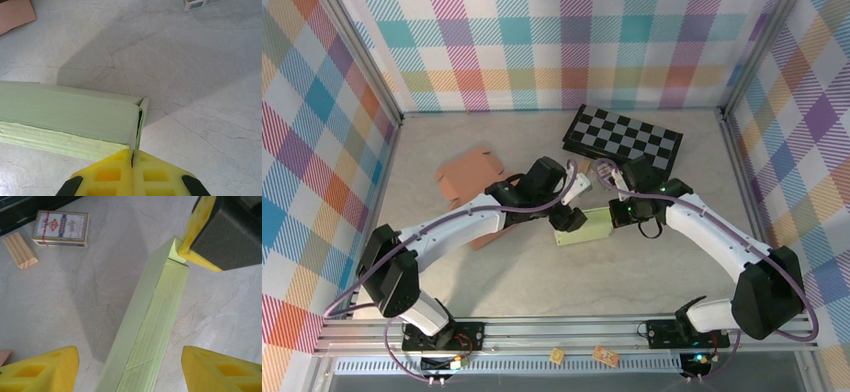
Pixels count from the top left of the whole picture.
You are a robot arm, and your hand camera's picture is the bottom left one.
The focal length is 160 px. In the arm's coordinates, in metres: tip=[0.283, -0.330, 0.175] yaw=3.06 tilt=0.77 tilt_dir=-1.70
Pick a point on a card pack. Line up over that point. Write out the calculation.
Card pack: pixel (60, 228)
Where the gripper would land: (127, 352)
Gap right in the image ≈ -0.108 m
Gap up in the image ≈ 0.195 m
Image right, in the arm's axes = (cos(yaw), sin(yaw)) = (cos(3.06), sin(3.06)) = (-0.997, 0.082)
Image up, in the arm's axes = (-sin(yaw), cos(yaw)) = (-0.082, -0.997)
Move = gap right · image right + gap up · image up = -0.108 · (-0.997, 0.082) + 0.195 · (-0.082, -0.997) = (0.092, -0.203) m
New position = tip + move = (0.283, -0.330) + (0.092, -0.203) = (0.375, -0.533) m
Distance to move = √(0.092² + (-0.203)²) = 0.223 m
Lined up before moving (within 0.02 m)? 0.223 ≥ 0.02, so no
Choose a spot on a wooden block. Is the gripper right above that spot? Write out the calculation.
Wooden block: pixel (20, 256)
Where the gripper would land: (127, 352)
Gap right in the image ≈ -0.168 m
Gap up in the image ≈ 0.145 m
Image right, in the arm's axes = (cos(yaw), sin(yaw)) = (cos(3.06), sin(3.06)) = (-0.997, 0.082)
Image up, in the arm's axes = (-sin(yaw), cos(yaw)) = (-0.082, -0.997)
Move = gap right · image right + gap up · image up = -0.168 · (-0.997, 0.082) + 0.145 · (-0.082, -0.997) = (0.156, -0.158) m
New position = tip + move = (0.283, -0.330) + (0.156, -0.158) = (0.439, -0.488) m
Distance to move = √(0.156² + (-0.158)²) = 0.222 m
Lined up (within 0.02 m)? 0.222 ≥ 0.02, so no
